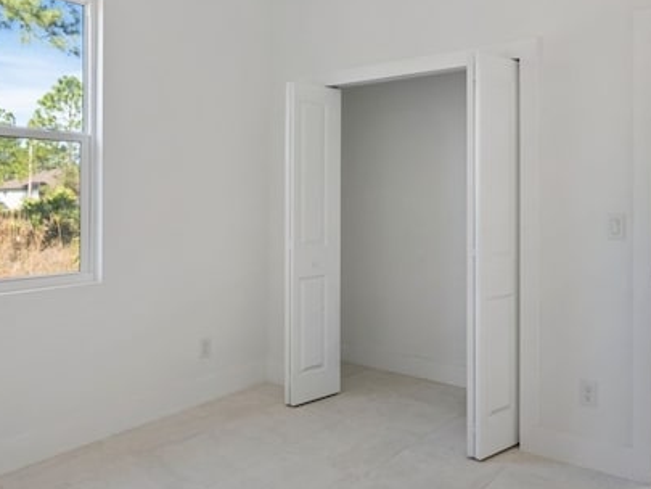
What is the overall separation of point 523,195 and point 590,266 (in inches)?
19.9

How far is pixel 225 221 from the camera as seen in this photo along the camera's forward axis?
415 centimetres

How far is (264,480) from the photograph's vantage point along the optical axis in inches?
113

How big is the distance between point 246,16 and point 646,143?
288cm

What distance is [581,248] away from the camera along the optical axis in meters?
2.82

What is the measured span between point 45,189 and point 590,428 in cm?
315

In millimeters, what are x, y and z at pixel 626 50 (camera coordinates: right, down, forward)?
(1471, -948, 2616)

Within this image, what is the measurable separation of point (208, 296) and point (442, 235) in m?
1.73

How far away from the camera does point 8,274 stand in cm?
319

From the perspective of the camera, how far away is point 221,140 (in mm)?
4074

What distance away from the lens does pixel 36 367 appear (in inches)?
127

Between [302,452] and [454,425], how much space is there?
0.92 meters

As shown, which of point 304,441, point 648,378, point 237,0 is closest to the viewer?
point 648,378

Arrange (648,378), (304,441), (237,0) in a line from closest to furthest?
1. (648,378)
2. (304,441)
3. (237,0)

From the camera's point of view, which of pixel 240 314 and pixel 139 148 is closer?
pixel 139 148

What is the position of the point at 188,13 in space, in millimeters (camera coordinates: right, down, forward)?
(-884, -1515, 3794)

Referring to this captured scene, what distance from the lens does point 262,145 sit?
4.36m

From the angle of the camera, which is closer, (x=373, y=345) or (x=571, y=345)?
(x=571, y=345)

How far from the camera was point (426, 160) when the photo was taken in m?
4.26

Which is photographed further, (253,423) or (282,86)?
(282,86)

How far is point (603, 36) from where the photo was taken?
268 centimetres

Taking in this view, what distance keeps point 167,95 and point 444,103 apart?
192 centimetres

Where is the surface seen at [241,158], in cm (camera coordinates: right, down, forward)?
(-59, -63, 422)
